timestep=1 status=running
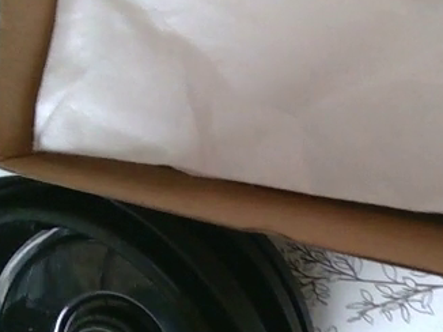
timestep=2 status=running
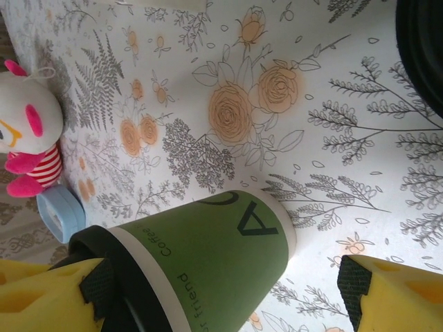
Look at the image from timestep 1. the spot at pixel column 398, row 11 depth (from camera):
3.1 in
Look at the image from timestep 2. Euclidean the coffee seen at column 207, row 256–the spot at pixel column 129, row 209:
9.7 in
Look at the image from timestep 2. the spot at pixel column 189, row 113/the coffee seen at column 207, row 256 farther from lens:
The spot at pixel column 189, row 113
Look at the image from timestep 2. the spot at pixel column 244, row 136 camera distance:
7.1 in
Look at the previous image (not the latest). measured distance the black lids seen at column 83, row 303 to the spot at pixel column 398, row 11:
3.8 in
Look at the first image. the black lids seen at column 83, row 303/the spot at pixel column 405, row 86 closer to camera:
The spot at pixel column 405, row 86
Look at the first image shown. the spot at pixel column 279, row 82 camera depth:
3.3 in
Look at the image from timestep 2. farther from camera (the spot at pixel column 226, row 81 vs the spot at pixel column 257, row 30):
The spot at pixel column 226, row 81
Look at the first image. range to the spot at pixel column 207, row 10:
3.4 in
